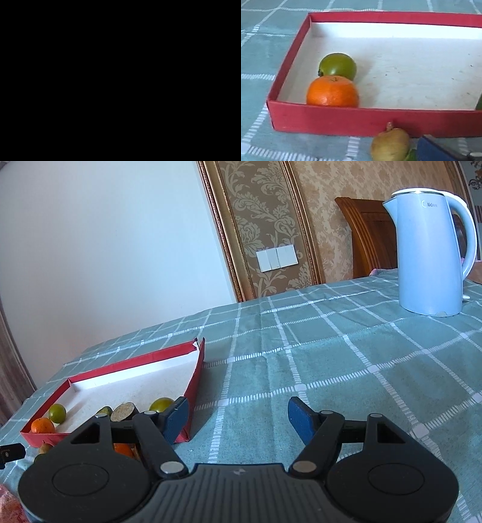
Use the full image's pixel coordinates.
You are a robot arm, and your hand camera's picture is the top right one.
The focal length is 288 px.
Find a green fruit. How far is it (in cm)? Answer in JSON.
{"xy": [337, 66], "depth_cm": 27.1}
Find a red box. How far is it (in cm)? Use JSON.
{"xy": [369, 122], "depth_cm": 21.5}
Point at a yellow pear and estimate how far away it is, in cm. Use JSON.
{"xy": [390, 146], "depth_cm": 18.9}
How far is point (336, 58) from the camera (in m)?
0.27
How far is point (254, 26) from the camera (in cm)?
43.9
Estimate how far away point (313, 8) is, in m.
0.49
